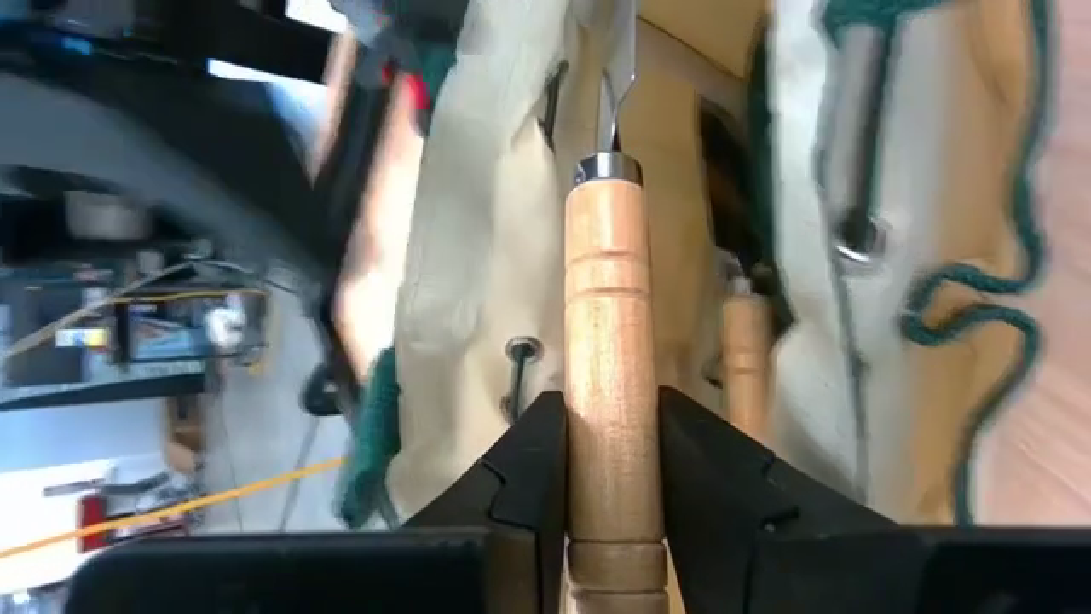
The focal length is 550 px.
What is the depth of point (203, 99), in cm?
11.7
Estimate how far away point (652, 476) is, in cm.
8.8
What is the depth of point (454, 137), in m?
0.146
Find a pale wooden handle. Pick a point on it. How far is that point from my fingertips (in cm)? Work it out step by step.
Where the fingertips would meet: pixel (601, 409), depth ≈ 11.0 cm
Pale wooden handle: pixel (616, 503), depth ≈ 8.5 cm
Forward = object depth - fingertip depth = 8.5 - 11.0 = -2.5 cm
Right of the fingertips ≈ 0.0 cm
Down from the fingertips ≈ 1.0 cm
Total distance = sqrt(forward^2 + right^2 + down^2) = sqrt((-2.5)^2 + 0.0^2 + 1.0^2) = 2.7 cm
